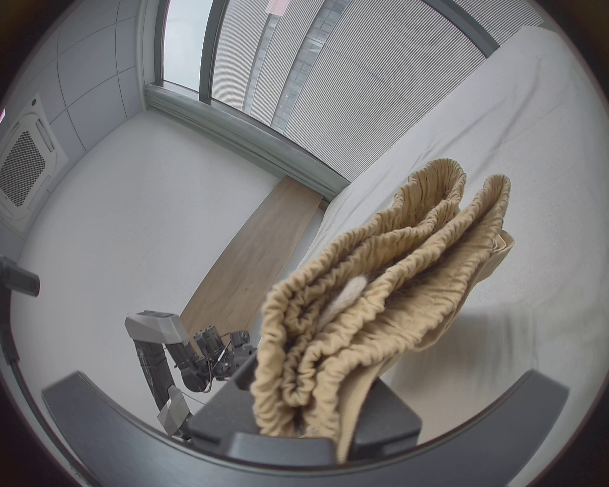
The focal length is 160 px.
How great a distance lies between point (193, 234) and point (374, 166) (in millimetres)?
1256

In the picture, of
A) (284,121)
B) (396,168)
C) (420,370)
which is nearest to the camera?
(420,370)

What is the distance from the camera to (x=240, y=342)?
0.990 feet

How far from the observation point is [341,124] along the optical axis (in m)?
0.965

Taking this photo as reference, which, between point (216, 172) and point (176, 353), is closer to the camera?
point (176, 353)

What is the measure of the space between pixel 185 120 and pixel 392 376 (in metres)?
2.121

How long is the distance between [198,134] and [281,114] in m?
0.873

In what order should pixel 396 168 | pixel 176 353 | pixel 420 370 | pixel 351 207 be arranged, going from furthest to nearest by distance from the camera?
pixel 351 207 > pixel 396 168 > pixel 176 353 > pixel 420 370

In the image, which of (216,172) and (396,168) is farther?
(216,172)

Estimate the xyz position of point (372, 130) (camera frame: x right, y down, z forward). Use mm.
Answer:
(450, -753, 904)

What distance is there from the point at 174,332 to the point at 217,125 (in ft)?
5.052

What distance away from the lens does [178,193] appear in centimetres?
102.1

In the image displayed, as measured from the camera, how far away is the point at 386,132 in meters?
0.868

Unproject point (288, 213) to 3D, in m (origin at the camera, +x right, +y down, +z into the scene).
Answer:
(-0.121, -0.238, 1.251)

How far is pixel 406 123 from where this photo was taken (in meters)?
0.760

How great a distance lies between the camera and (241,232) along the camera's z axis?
108.5 cm

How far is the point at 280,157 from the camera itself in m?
1.219

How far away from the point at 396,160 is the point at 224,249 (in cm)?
109.9

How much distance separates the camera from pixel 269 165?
1.335m

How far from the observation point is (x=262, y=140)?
1131mm

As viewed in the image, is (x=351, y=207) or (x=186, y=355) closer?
(x=186, y=355)

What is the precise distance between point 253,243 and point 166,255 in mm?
589

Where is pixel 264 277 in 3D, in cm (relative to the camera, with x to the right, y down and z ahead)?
(-25.1, 20.8, 102.1)
